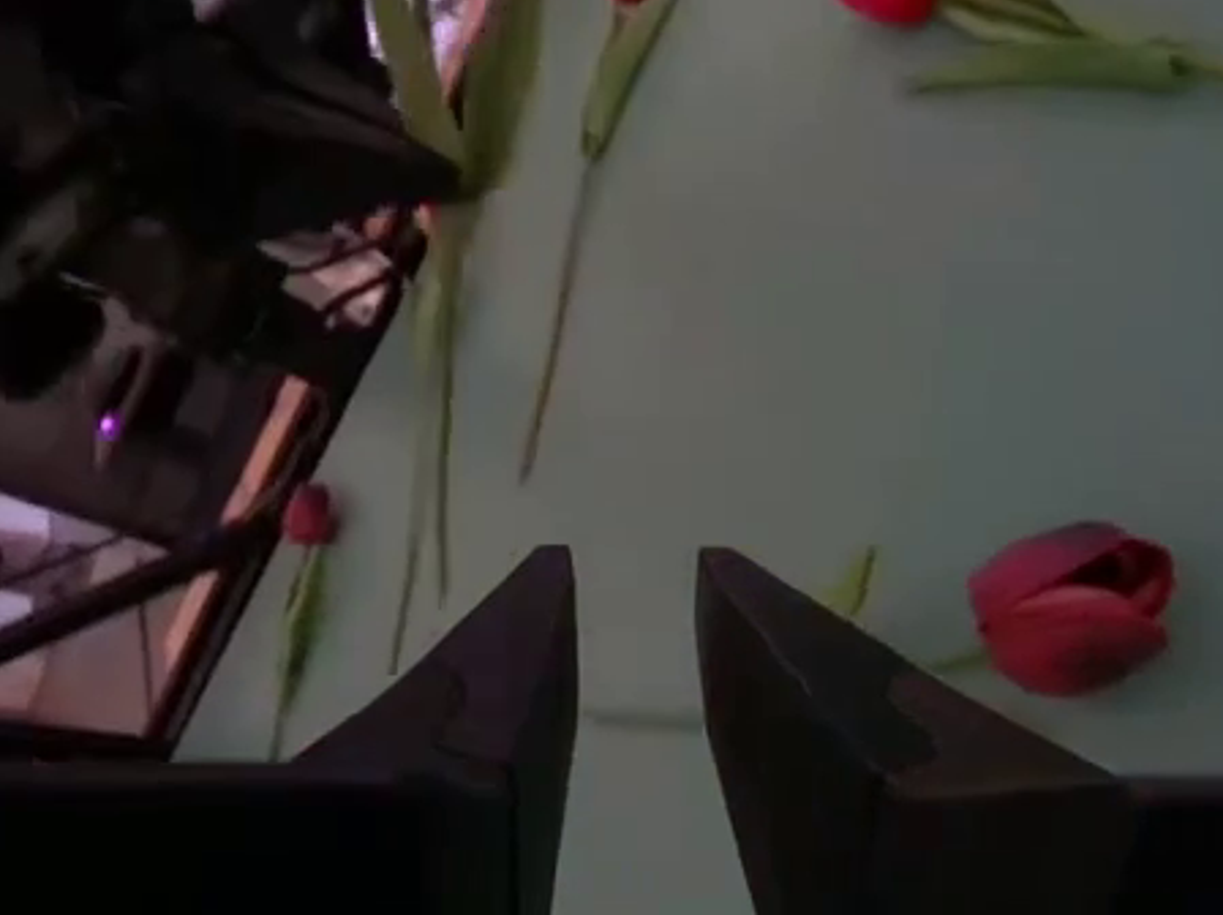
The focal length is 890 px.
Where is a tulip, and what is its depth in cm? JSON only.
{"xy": [1074, 589], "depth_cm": 20.2}
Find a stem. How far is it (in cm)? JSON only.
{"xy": [578, 221], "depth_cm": 48.9}
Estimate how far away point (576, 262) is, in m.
0.479
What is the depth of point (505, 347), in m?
0.506
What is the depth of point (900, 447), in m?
0.289
